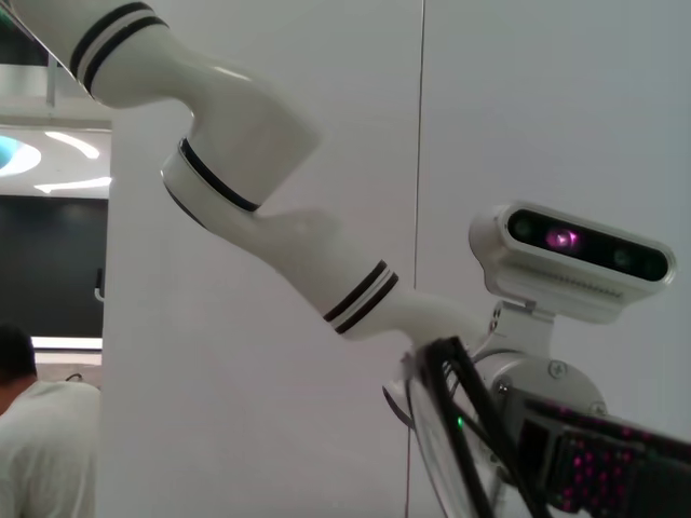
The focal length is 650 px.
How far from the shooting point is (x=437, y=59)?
81.1 centimetres

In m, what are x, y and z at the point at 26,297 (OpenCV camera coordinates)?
(-2.137, 0.235, 4.321)

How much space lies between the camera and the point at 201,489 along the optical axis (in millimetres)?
797

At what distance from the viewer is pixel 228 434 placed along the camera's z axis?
0.799 meters

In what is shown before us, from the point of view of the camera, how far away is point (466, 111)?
806 millimetres

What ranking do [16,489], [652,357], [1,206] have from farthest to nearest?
[1,206] > [16,489] > [652,357]

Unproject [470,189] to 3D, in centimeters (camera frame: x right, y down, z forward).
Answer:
(14.4, -8.8, 80.1)

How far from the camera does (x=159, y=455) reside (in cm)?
80.1

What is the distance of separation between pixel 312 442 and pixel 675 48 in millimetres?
653

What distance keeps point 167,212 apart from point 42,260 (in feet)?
12.985

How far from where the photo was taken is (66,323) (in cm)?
429.5

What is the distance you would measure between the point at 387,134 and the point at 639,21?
338mm

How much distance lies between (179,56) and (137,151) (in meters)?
0.411

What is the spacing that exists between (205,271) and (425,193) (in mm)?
288

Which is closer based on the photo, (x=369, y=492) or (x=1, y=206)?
(x=369, y=492)

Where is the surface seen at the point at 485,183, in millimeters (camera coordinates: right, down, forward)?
(162, -95, 801)

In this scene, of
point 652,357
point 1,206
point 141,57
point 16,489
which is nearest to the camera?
point 141,57

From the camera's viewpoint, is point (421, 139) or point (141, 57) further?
point (421, 139)

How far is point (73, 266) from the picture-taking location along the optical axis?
14.178 feet

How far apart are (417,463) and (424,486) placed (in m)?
0.028

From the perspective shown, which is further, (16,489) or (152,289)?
(16,489)

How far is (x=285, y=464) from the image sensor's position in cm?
79.5

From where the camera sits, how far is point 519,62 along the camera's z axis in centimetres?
80.8
